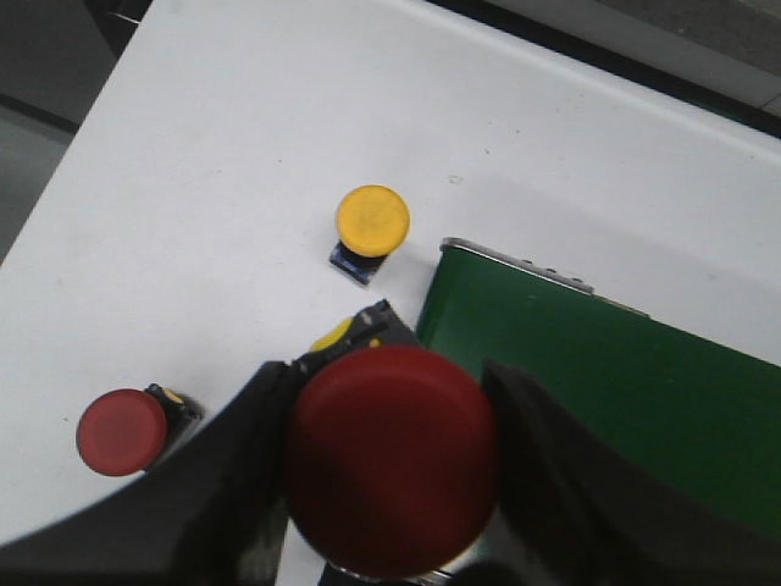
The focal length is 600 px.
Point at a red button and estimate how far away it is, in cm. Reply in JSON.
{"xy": [120, 434], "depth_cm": 26.6}
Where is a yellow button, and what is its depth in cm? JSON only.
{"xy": [372, 216], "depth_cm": 30.5}
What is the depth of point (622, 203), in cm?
40.0
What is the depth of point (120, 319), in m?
0.349
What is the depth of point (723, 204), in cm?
40.8
